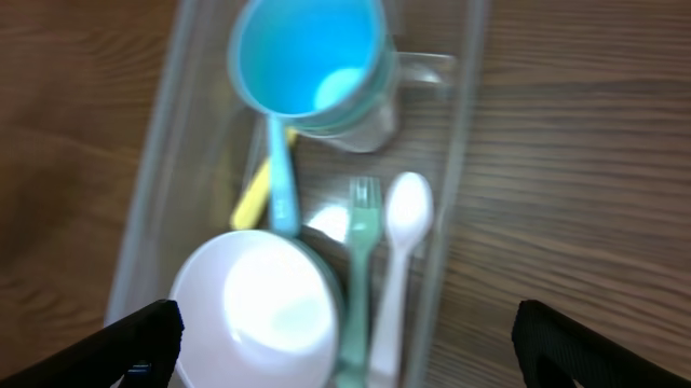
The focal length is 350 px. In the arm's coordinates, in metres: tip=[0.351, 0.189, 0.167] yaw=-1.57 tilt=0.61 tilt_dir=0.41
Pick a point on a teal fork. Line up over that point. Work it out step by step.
Teal fork: pixel (365, 227)
Spot straight below the gripper: (404, 267)
Offset right in the image ≈ -0.030 m
Offset up in the image ≈ 0.030 m
Image right, in the arm's axes = (cos(yaw), sin(yaw)) = (cos(-1.57), sin(-1.57)) = (0.001, -1.000)
Image up, in the arm's axes = (-sin(yaw), cos(yaw)) = (1.000, 0.001)
Move = offset right × image right + offset up × image up = -0.030 × (0.001, -1.000) + 0.030 × (1.000, 0.001) = (0.030, 0.030) m
Target = tip + move = (0.351, 0.189) + (0.030, 0.030) = (0.381, 0.219) m
Length of the move = √(0.030² + 0.030²) = 0.042 m
Lined up before moving (within 0.02 m)? 0.042 ≥ 0.02, so no
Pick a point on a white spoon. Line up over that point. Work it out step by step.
White spoon: pixel (408, 197)
Spot straight below the gripper: (404, 267)
Offset right in the image ≈ 0.003 m
Offset up in the image ≈ 0.052 m
Image right, in the arm's axes = (cos(yaw), sin(yaw)) = (cos(-1.57), sin(-1.57)) = (0.001, -1.000)
Image up, in the arm's axes = (-sin(yaw), cos(yaw)) = (1.000, 0.001)
Move = offset right × image right + offset up × image up = 0.003 × (0.001, -1.000) + 0.052 × (1.000, 0.001) = (0.052, -0.003) m
Target = tip + move = (0.351, 0.189) + (0.052, -0.003) = (0.403, 0.186) m
Length of the move = √(0.052² + (-0.003)²) = 0.052 m
Lined up before moving (within 0.02 m)? 0.052 ≥ 0.02, so no
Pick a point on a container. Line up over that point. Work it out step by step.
Container: pixel (202, 156)
Spot straight below the gripper: (404, 267)
Offset right in the image ≈ -0.186 m
Offset up in the image ≈ 0.095 m
Image right, in the arm's axes = (cos(yaw), sin(yaw)) = (cos(-1.57), sin(-1.57)) = (0.001, -1.000)
Image up, in the arm's axes = (-sin(yaw), cos(yaw)) = (1.000, 0.001)
Move = offset right × image right + offset up × image up = -0.186 × (0.001, -1.000) + 0.095 × (1.000, 0.001) = (0.095, 0.186) m
Target = tip + move = (0.351, 0.189) + (0.095, 0.186) = (0.446, 0.375) m
Length of the move = √(0.095² + 0.186²) = 0.209 m
Lined up before moving (within 0.02 m)? 0.209 ≥ 0.02, so no
